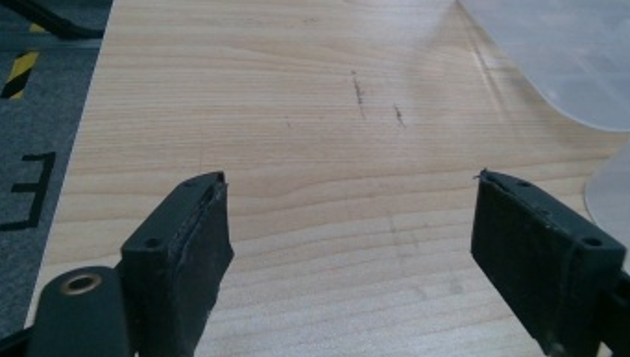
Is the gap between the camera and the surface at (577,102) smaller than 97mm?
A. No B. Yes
A.
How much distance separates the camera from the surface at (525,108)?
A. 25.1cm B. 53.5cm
A.
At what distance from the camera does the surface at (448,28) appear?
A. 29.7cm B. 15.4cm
A.
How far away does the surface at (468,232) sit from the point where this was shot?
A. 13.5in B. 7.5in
B.
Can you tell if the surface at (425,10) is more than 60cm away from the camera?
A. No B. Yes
A.
